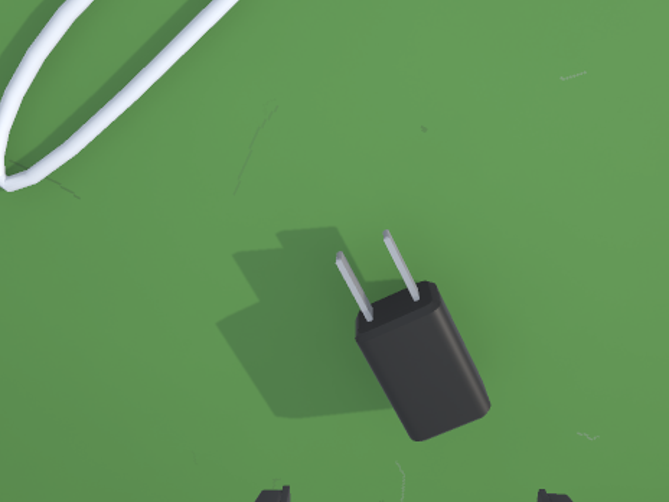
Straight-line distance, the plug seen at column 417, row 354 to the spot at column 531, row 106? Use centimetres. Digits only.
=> 6.5
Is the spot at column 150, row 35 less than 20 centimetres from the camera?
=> yes
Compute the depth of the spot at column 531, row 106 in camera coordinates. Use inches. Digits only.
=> 5.2
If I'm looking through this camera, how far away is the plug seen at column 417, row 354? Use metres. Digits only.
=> 0.136
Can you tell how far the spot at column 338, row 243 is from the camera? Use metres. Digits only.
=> 0.147
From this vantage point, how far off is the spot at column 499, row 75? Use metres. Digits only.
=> 0.131
